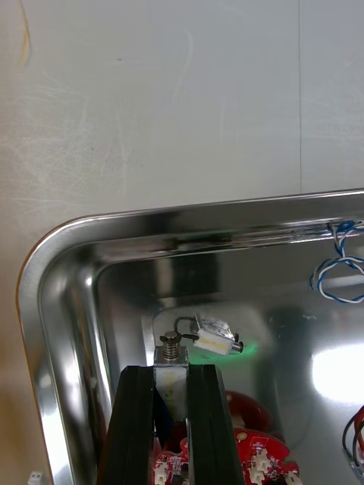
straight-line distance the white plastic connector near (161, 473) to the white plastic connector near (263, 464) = 2 inches
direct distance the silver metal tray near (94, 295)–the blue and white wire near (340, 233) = 5 inches
